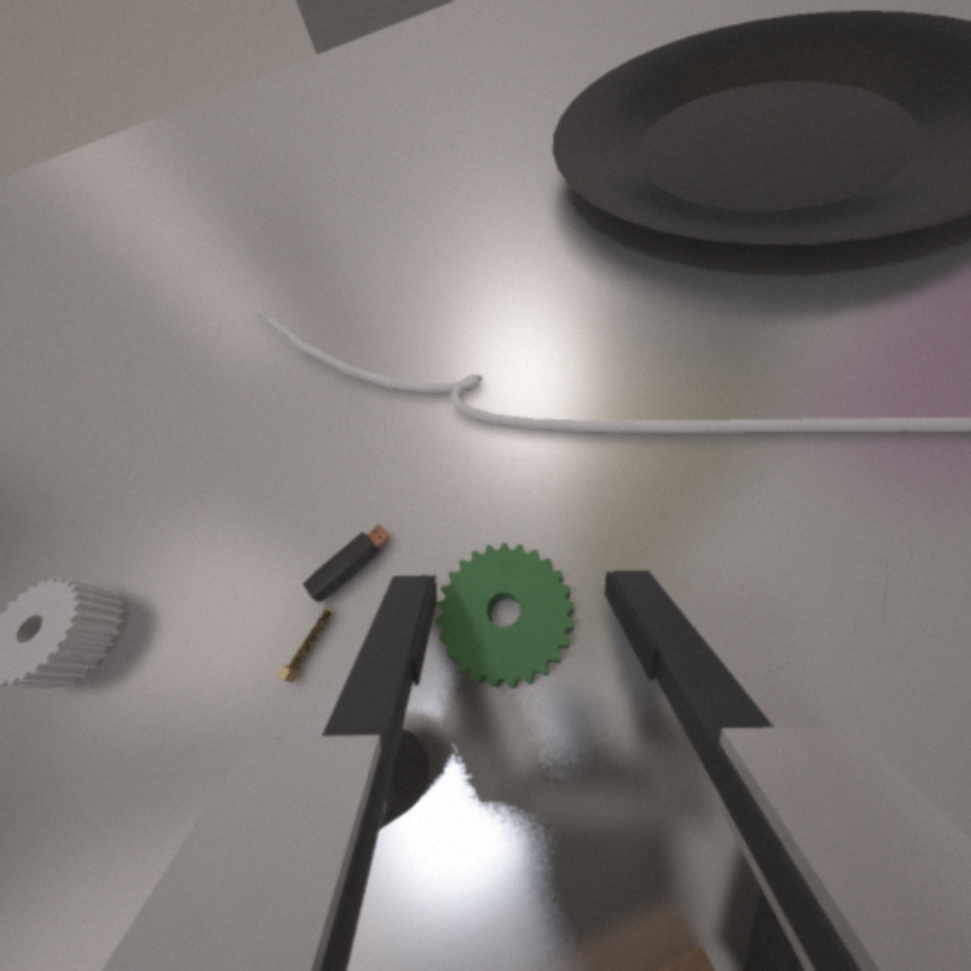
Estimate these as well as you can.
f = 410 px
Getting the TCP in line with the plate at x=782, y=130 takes 6.7 inches to the right and 8.3 inches up.
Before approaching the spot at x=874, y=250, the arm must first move 6.9 inches to the right and 5.0 inches up.
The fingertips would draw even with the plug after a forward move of 0.8 inches.
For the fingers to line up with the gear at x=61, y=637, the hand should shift 6.9 inches to the left.
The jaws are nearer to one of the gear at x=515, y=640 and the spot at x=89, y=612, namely the gear at x=515, y=640.
